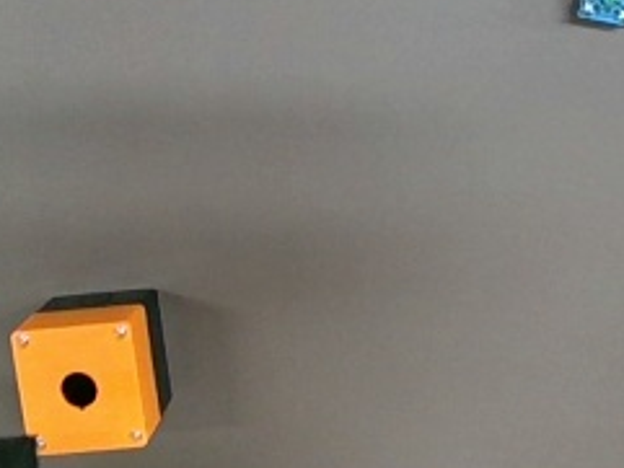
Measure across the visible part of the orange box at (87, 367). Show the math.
True size ≈ 8.5 cm
Endpoints: (79, 307), (100, 450)
Size in the image = √((100 - 79)² + (450 - 307)²) = 145 px
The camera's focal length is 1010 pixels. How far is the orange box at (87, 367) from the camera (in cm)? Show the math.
Depth = focal length · true size / size in the image = 1010 · 8.5 / 145 = 59.2 cm
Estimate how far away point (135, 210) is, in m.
0.633
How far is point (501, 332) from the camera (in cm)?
63.7
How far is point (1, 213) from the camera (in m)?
0.635
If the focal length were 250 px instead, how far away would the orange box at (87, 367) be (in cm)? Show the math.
Depth = focal length · true size / size in the image = 250 · 8.5 / 145 = 14.7 cm
